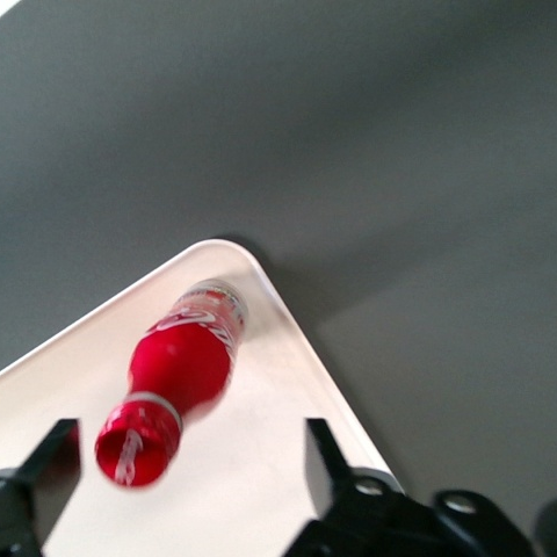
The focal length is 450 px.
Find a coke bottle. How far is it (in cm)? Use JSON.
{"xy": [176, 377], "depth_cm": 17.9}
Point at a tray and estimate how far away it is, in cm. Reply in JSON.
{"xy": [291, 465], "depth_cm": 34.1}
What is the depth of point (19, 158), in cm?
32.8
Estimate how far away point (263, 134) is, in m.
0.305
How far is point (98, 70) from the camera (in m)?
0.311
